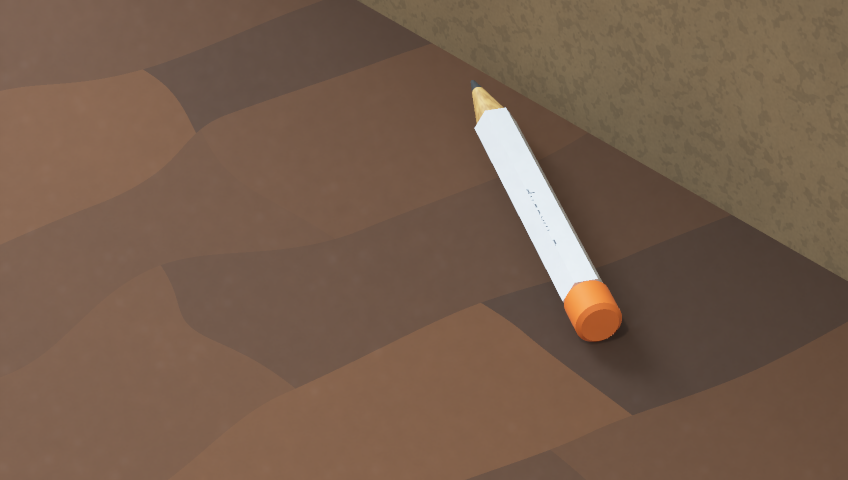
1. Does the spot at 105,88 appear closer to the camera than the spot at 564,302 in this picture?
no
2. How far back from the lens is the pencil @ 545,221 in centimeters? Answer in a sentence.
The camera is 52.5 cm from the pencil @ 545,221.
3. Distance of the spot at 499,17 relative to the pencil @ 545,221 in centimeters? Tell me briefly.
7.6 cm
4. So how far is the spot at 195,292 from the spot at 105,88 in centimeters? Tell me briefly.
About 9.1 cm apart.
5. What's the length of the vector from the spot at 362,1 to the spot at 830,126 in centimeters? Answer in a sentence.
My estimate is 16.4 cm.
6. Tell me how far into the scene the spot at 378,151 sits, measured from the camera. Measure in centimeters. Answer in a sentence.
Its depth is about 56.7 cm.
